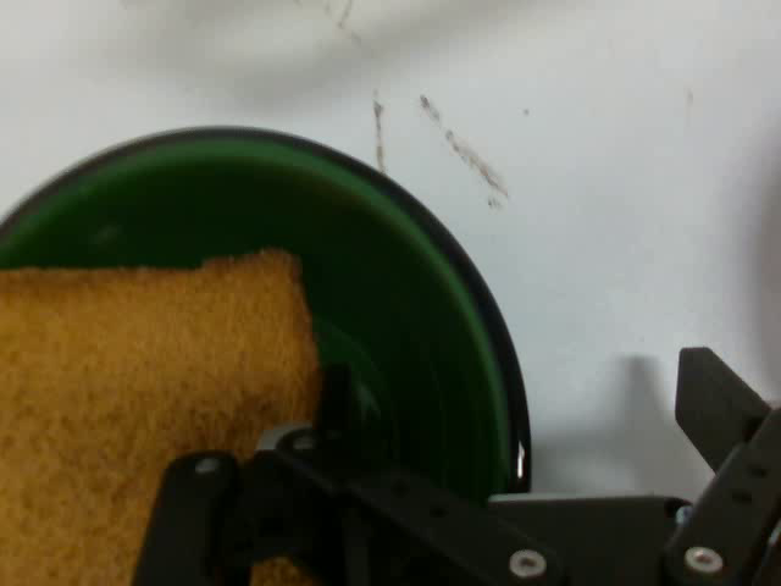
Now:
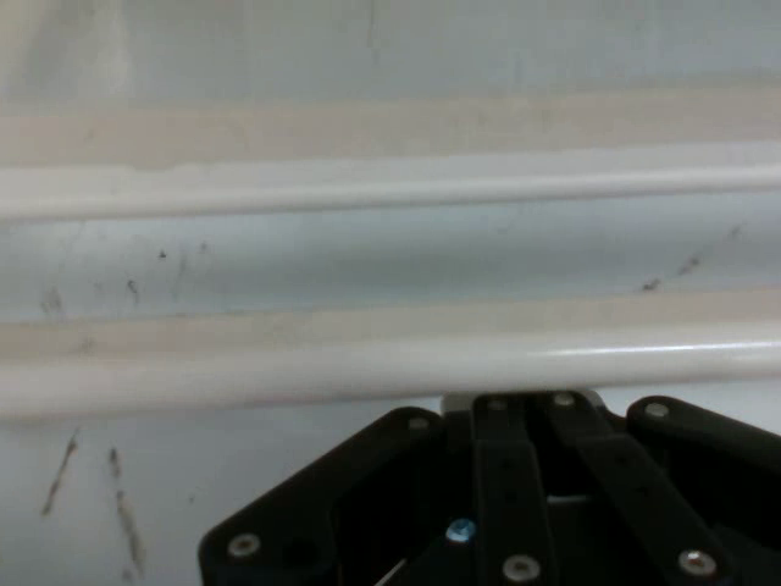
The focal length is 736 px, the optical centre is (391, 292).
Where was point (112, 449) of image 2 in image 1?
[424, 96]
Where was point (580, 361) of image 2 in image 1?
out of view
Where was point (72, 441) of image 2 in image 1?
[376, 104]
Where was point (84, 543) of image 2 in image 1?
[440, 188]
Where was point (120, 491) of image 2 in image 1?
[452, 129]
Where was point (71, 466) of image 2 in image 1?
[390, 126]
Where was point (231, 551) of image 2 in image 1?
on the gripper
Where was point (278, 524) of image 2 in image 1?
on the gripper
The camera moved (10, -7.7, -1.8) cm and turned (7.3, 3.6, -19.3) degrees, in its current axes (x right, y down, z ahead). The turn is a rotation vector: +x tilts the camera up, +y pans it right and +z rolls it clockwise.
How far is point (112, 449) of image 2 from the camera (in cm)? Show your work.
In image 1: (424, 96)
Lens distortion: small
Corrected for the turn = (424, 96) rotated by (-7.3, -3.6, 19.3) degrees = (424, 206)
Parallax in x = 424 - 112 = 312 px
Pixels from centre = 424 - 391 = 33 px
Depth = (focal length · move right - pixels from centre · move ahead) / parallax = (736 · 10 - 33 · (-1.8)) / 312 = (7360 - (-59.4)) / 312 = 7419.4 / 312 = 23.8 cm
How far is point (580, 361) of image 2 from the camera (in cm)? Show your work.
In image 1: out of view, so can't triangulate
Depth ≈ 15.0 cm
